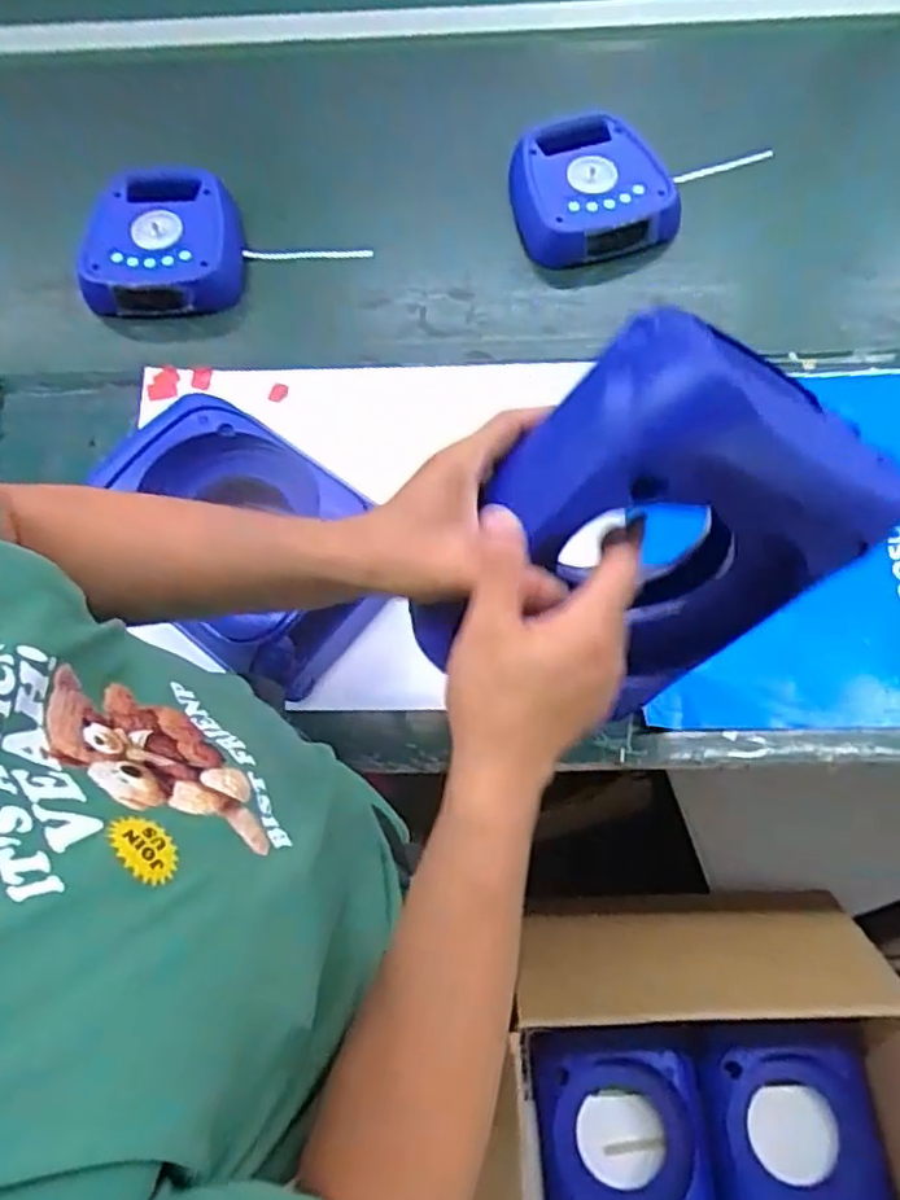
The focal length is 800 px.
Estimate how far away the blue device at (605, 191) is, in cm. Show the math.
Endpoints: (508, 191), (678, 191)
Actual size ≈ 17.8 cm
Apparent size = 678 - 508 = 170 px
Distance = focal length * actual size / apparent size = 800 * 17.8 / 170 = 83.8 cm
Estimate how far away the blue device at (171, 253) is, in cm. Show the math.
Endpoints: (80, 246), (245, 246)
Actual size ≈ 16.8 cm
Apparent size = 245 - 80 = 165 px
Distance = focal length * actual size / apparent size = 800 * 16.8 / 165 = 81.5 cm
